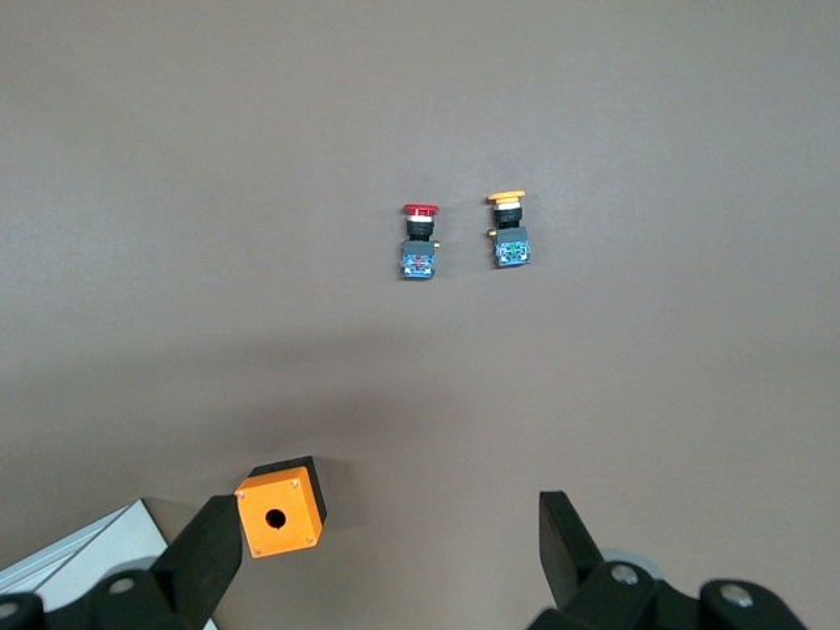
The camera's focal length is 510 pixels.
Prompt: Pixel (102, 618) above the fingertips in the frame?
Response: Nope.

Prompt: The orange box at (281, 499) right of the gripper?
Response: Nope

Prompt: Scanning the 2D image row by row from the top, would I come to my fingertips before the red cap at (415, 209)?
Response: Nope.

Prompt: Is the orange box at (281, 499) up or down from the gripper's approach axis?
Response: Shift down.

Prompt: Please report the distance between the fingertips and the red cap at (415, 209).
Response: About 40.1 centimeters straight-line.

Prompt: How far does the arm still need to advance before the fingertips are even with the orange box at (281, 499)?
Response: 34.8 centimeters forward.

